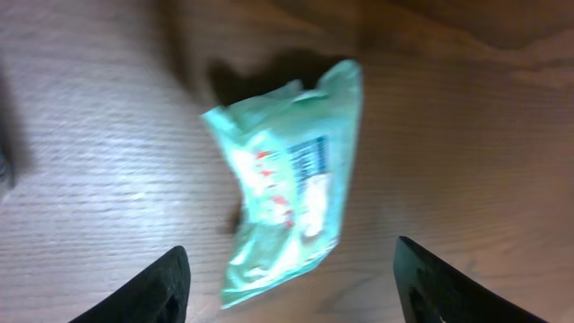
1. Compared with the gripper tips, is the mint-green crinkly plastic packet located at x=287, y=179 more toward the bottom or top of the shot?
The mint-green crinkly plastic packet located at x=287, y=179 is nearer the top of the shot than the gripper tips.
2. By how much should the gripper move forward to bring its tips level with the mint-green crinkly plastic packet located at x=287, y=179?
4.1 centimeters or so.
